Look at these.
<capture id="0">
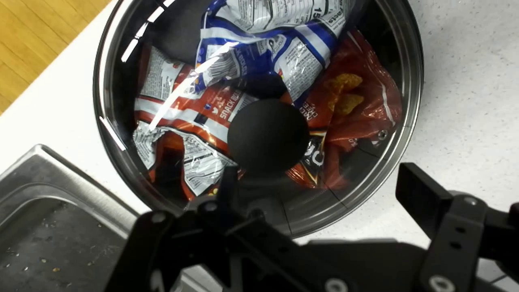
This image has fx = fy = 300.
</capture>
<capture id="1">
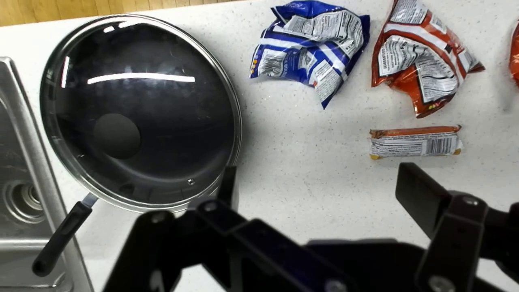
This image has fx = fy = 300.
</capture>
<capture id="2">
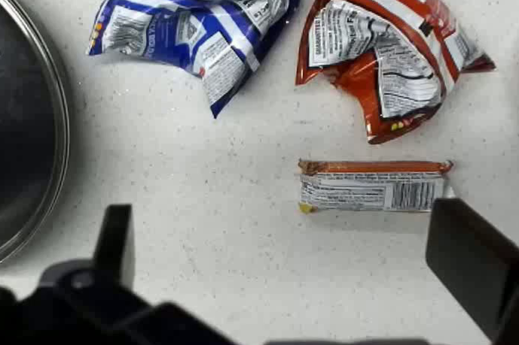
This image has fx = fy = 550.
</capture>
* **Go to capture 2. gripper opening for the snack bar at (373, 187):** 0.040 metres.
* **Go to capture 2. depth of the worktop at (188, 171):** 0.477 metres.
